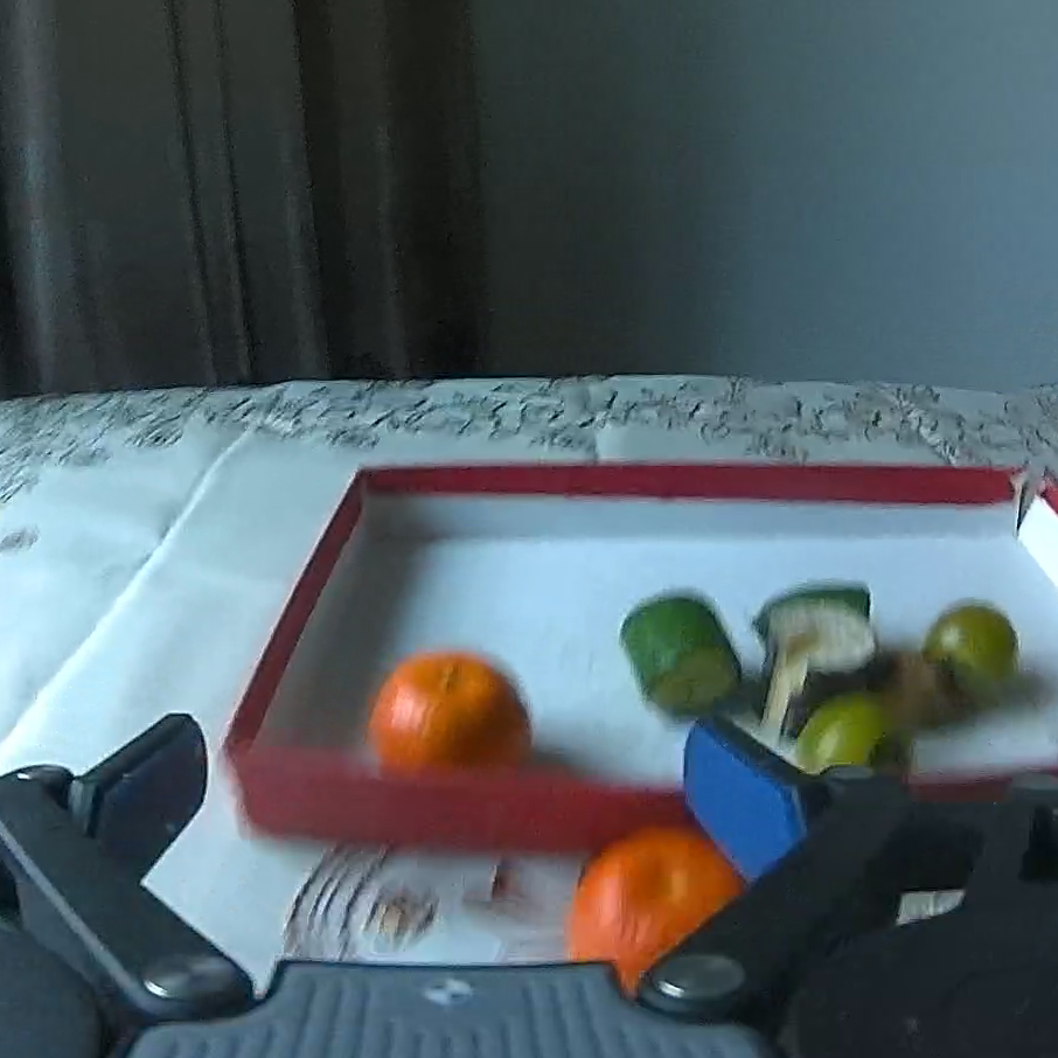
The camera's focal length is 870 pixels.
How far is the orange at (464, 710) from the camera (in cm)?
24.2
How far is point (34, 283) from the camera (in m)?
0.642
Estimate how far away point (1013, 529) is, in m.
0.346
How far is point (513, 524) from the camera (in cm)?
37.5
